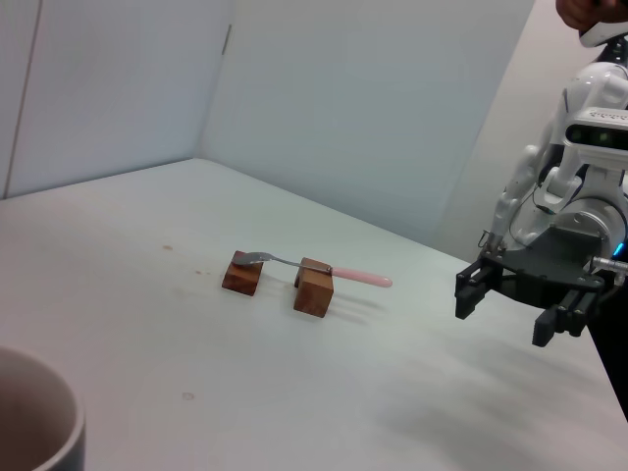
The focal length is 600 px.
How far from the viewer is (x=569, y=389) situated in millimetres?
578

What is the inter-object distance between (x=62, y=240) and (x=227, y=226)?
8.16 inches

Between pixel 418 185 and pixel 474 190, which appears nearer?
pixel 418 185

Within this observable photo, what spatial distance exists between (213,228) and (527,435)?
0.381 meters

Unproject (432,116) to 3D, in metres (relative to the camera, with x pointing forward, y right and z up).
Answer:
(0.874, 0.182, 0.177)

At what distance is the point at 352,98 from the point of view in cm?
88.5

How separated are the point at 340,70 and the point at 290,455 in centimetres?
64.2

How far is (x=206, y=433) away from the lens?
0.355 m

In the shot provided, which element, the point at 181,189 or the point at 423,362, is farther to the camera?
the point at 181,189

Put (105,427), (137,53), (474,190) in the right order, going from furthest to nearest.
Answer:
(474,190)
(137,53)
(105,427)

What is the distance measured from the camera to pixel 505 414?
0.490 m

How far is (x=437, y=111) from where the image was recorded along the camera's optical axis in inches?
34.31

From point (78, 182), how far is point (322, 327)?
333 millimetres

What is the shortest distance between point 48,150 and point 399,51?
1.641 ft

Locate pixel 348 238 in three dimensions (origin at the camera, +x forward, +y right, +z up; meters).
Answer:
(0.795, 0.055, -0.002)

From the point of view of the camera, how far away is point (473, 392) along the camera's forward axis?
20.03 inches

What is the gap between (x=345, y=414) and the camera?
0.417 metres

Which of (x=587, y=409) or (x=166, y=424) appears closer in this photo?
(x=166, y=424)

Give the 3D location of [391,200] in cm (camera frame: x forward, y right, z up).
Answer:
(91.5, 12.8, 5.7)

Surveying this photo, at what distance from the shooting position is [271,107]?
90.9cm

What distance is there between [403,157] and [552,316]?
1.852 ft

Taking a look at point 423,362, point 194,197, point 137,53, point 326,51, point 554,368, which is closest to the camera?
point 423,362

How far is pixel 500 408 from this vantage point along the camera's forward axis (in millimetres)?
496
